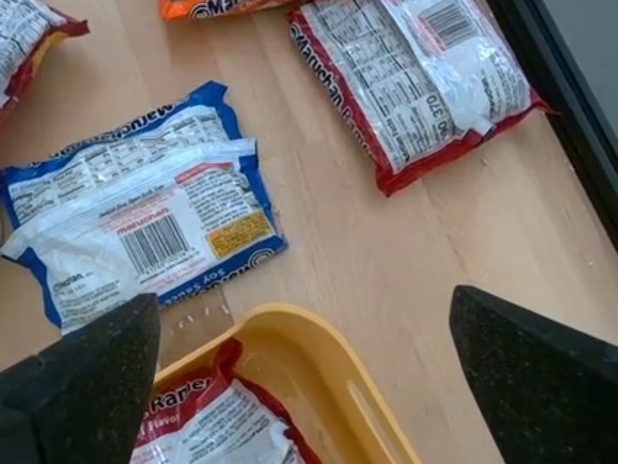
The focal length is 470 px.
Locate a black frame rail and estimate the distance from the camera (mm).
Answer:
(609, 149), 317 mm

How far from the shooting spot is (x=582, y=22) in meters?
1.44

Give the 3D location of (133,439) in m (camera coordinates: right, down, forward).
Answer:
(-0.034, 0.041, 0.089)

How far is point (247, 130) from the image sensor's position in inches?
11.69

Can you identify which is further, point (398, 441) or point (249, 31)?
point (249, 31)

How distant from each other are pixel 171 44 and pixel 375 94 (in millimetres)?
135

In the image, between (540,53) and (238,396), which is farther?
(540,53)

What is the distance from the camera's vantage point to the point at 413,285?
0.966 ft

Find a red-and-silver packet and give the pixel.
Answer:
(209, 442)

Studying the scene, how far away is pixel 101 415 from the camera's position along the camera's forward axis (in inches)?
2.99

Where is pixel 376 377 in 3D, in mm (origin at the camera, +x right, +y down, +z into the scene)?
(38, 84, 279)

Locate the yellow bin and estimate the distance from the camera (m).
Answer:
(340,377), 0.226 m

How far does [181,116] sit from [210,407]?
15.9 cm

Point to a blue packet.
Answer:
(143,215)

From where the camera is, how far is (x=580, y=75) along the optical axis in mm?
325

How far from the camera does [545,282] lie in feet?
1.01

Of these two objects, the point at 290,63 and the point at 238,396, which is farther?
the point at 290,63

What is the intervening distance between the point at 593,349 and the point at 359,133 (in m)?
0.23

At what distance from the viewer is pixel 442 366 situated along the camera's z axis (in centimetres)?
28.7

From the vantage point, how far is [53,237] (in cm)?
22.8

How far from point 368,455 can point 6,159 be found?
0.27m
